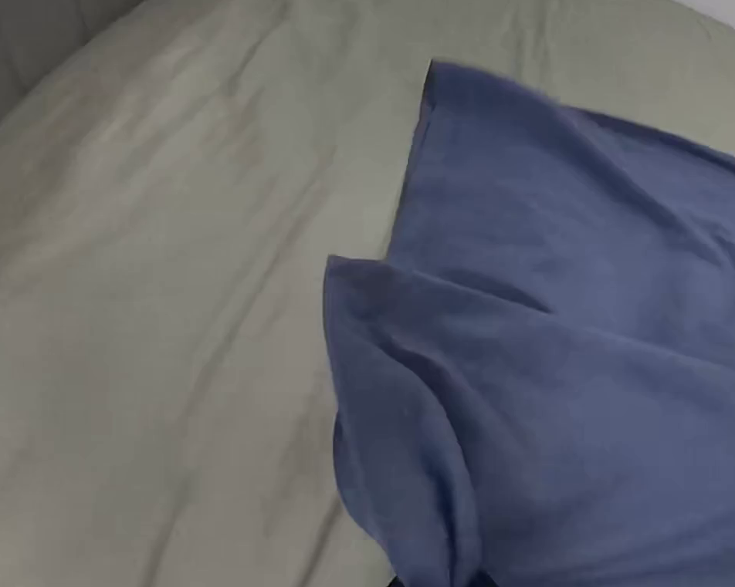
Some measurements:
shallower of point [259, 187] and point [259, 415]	point [259, 415]
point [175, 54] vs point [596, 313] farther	point [175, 54]
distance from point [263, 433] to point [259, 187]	14.2 centimetres
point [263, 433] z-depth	16.9 centimetres
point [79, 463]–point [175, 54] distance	38.8 centimetres
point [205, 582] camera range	13.6 centimetres
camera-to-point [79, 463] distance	16.1 centimetres
